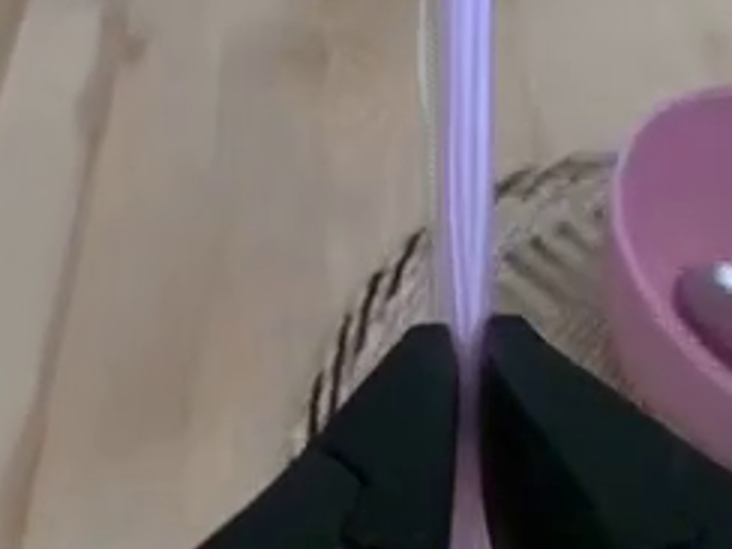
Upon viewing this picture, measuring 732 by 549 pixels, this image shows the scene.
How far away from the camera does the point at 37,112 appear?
1.339 feet

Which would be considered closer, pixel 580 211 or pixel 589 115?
pixel 580 211

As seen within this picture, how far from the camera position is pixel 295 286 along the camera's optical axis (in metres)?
0.37

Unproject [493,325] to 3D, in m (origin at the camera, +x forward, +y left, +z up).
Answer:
(0.103, -0.013, -0.005)

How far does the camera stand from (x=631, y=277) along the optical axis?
0.28 meters

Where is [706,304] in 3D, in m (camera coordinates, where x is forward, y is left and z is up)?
(0.339, -0.118, -0.010)

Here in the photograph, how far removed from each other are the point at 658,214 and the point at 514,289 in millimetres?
62

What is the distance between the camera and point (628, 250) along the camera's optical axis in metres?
0.28

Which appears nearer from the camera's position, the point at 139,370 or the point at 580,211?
the point at 139,370

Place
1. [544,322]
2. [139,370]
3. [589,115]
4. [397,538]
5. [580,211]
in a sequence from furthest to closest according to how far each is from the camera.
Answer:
1. [589,115]
2. [580,211]
3. [544,322]
4. [139,370]
5. [397,538]

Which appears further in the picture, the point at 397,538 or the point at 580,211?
the point at 580,211

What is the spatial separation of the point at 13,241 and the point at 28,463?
0.09m

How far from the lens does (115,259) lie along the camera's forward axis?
1.197 ft

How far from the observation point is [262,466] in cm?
32.1

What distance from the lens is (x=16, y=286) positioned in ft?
1.16

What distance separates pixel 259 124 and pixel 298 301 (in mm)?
95

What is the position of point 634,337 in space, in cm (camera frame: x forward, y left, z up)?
(29.0, -7.9, -1.8)

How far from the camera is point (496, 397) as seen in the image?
0.300 feet

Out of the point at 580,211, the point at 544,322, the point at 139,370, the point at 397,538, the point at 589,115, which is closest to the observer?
the point at 397,538

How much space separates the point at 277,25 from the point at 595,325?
0.21 metres

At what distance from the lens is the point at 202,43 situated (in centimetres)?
44.6

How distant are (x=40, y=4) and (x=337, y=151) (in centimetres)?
16.7

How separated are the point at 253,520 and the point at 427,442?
0.055 ft
